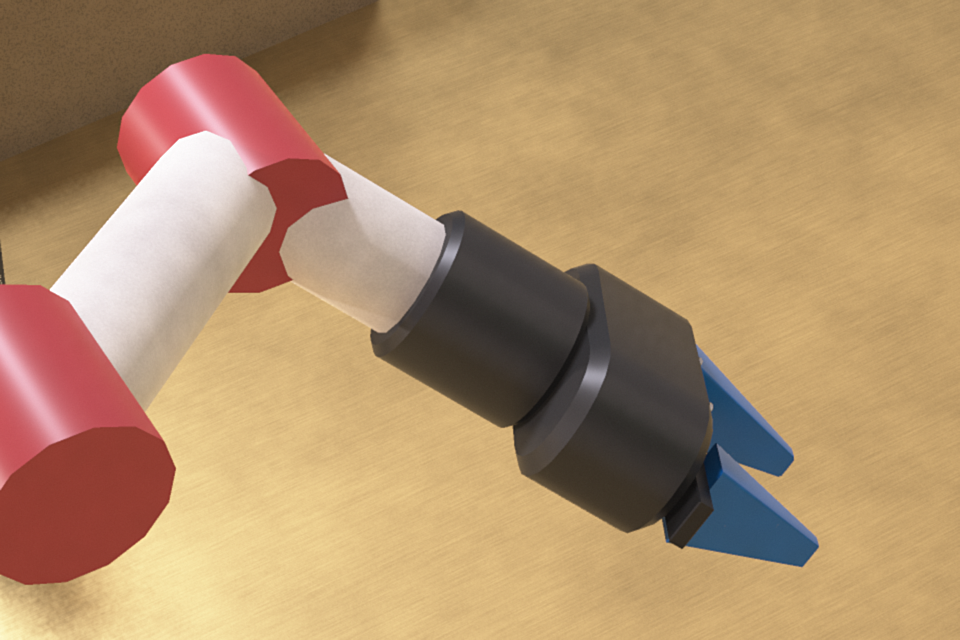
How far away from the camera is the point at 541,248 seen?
118.1cm

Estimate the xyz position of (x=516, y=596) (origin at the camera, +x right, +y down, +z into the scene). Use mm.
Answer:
(14, 108, 1038)

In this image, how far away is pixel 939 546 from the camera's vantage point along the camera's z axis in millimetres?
1064

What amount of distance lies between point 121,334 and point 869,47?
65.1cm

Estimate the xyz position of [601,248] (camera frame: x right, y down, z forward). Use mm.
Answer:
(54, -32, 1182)

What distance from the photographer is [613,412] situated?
0.859m

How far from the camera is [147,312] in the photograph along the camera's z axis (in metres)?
0.741

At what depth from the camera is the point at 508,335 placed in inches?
34.33

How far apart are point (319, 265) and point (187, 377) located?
10.34 inches

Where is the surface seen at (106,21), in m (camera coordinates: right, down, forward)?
(-0.168, -0.134, 1.198)

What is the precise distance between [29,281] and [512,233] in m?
0.213

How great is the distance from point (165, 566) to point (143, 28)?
0.948 ft

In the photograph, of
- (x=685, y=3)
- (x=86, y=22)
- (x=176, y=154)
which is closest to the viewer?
(x=176, y=154)

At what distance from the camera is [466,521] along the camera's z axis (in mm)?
1064

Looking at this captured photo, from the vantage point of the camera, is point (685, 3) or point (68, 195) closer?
point (68, 195)

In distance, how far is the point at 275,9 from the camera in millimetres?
1262

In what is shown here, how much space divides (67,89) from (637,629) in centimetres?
37.9

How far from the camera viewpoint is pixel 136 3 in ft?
3.946

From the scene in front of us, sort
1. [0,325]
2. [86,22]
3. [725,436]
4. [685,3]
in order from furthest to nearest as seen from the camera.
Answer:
[685,3] → [86,22] → [725,436] → [0,325]

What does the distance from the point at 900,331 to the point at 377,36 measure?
301 mm

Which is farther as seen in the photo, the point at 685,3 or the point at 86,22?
the point at 685,3

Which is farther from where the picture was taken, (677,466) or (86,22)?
(86,22)

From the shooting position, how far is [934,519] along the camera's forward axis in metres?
1.075
